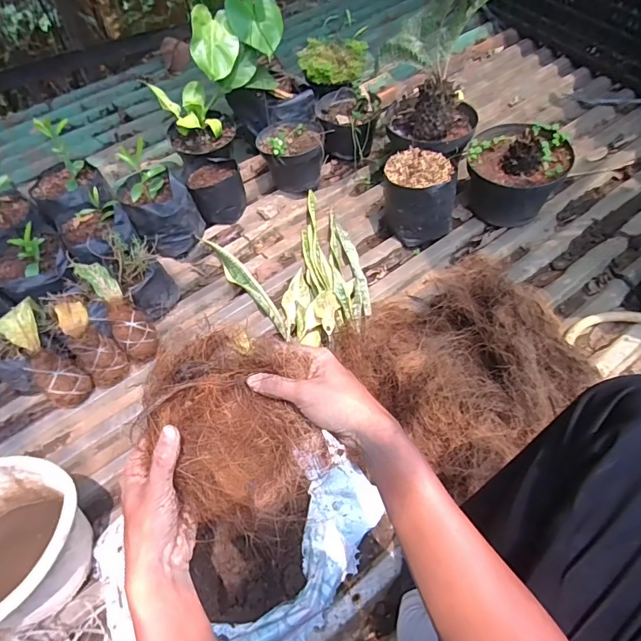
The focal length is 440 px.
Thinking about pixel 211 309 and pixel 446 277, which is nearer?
pixel 446 277

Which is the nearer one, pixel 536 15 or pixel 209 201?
pixel 209 201

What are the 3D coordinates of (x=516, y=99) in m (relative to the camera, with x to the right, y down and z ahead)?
(0.607, -0.686, 1.354)

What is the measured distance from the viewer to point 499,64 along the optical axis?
145.6 cm

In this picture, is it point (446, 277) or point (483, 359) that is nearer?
point (483, 359)

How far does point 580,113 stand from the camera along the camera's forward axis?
49.86 inches

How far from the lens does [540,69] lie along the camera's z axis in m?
1.422

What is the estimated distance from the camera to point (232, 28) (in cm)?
100.4

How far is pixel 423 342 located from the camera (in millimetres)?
736

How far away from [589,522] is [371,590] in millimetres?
426

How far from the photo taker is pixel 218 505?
0.413 m

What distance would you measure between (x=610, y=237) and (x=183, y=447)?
3.467ft

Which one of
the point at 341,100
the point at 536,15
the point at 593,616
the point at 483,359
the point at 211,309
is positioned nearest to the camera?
the point at 593,616

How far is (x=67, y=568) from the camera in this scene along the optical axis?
63.7cm

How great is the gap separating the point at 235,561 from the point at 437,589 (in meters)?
0.387

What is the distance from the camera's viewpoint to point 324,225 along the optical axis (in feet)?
3.448

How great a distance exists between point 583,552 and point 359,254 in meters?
0.787

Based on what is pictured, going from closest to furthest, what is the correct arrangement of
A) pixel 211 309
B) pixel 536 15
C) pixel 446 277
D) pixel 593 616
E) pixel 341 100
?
1. pixel 593 616
2. pixel 446 277
3. pixel 211 309
4. pixel 341 100
5. pixel 536 15

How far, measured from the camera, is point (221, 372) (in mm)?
420

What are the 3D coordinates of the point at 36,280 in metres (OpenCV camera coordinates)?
(-0.578, -0.082, 0.888)

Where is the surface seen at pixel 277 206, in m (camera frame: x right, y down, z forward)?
(-0.114, -0.298, 1.140)

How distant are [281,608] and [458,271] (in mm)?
639

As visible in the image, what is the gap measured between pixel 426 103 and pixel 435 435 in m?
0.743
